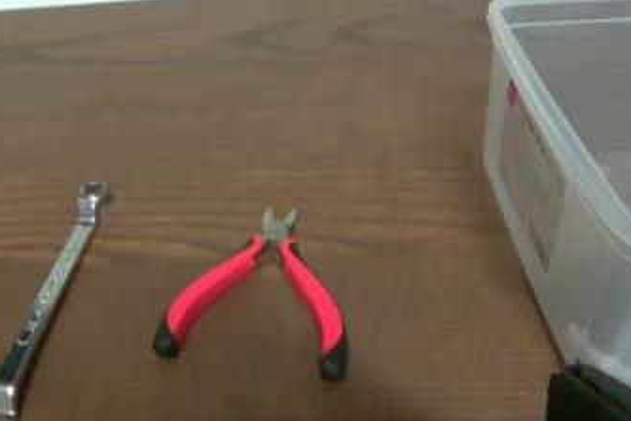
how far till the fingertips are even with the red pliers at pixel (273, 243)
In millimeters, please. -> ~208 millimeters
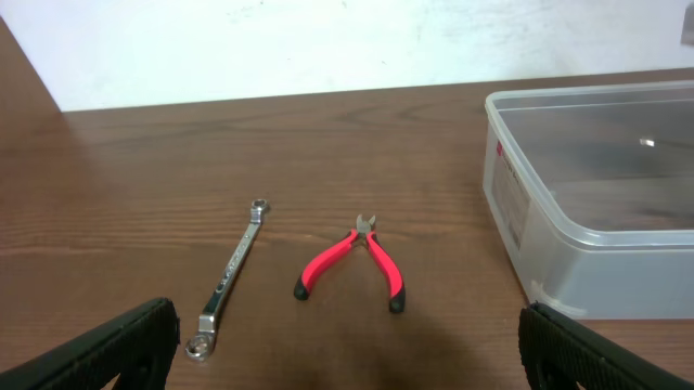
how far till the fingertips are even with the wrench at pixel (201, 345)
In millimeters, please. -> ~110 millimeters
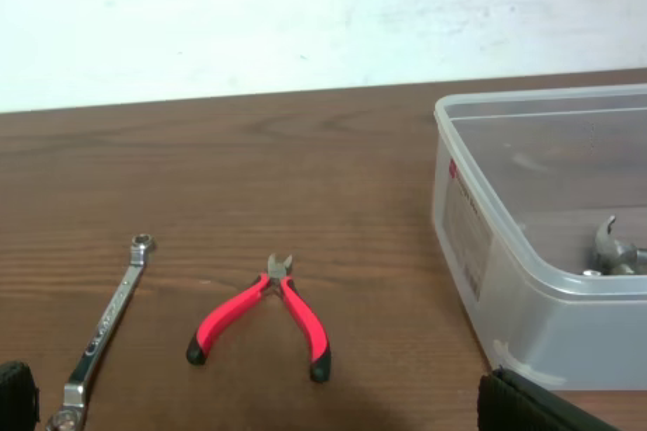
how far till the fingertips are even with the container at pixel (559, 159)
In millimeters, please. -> ~263 millimeters
